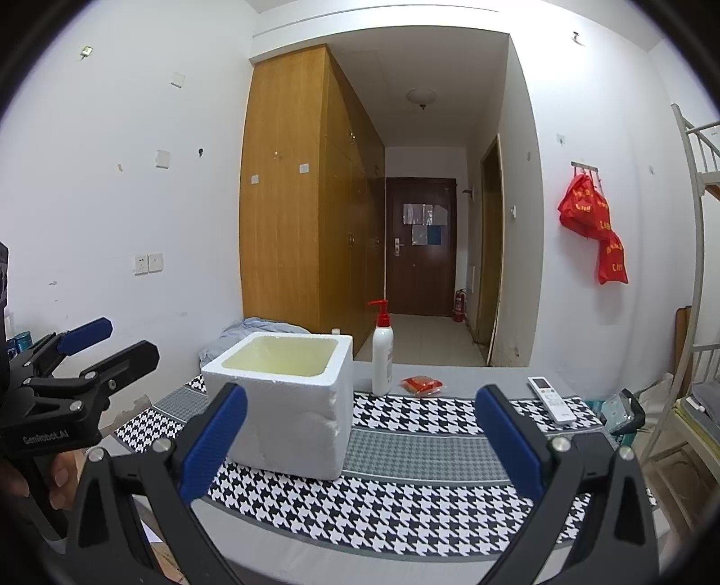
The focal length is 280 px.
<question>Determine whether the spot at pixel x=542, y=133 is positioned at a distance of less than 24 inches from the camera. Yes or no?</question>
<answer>no</answer>
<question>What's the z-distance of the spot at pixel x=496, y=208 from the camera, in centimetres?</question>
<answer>Roughly 246.7 centimetres.</answer>
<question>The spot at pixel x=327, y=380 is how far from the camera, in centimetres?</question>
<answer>That's 30.0 centimetres.</answer>
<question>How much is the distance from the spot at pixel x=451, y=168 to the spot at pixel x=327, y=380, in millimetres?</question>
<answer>~4061 millimetres</answer>
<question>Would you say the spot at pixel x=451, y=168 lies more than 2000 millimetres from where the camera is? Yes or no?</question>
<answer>yes</answer>
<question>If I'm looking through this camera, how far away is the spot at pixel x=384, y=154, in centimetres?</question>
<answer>Around 361.3 centimetres.</answer>
